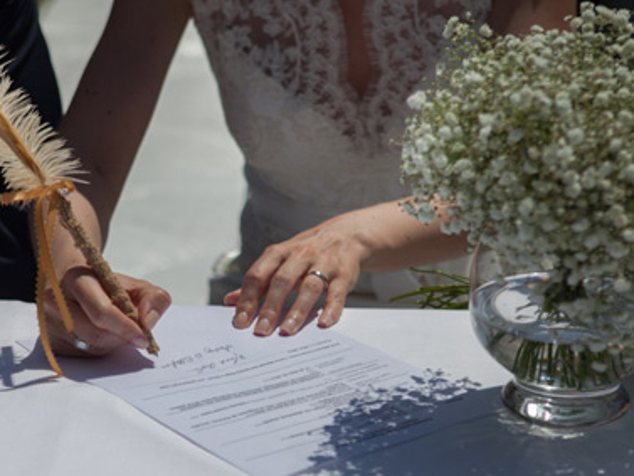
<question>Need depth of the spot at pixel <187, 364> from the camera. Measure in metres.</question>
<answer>1.195 metres</answer>
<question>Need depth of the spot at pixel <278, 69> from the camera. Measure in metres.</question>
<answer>1.698 metres</answer>
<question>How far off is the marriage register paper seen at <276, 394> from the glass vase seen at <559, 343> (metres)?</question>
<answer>0.220 metres</answer>
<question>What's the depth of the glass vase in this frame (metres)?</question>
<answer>1.039 metres</answer>
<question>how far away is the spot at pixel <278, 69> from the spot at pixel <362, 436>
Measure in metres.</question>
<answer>0.711 metres</answer>
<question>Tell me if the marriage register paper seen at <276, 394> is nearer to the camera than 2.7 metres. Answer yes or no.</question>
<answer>yes</answer>
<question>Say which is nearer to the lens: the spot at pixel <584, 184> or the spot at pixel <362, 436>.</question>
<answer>the spot at pixel <584, 184></answer>
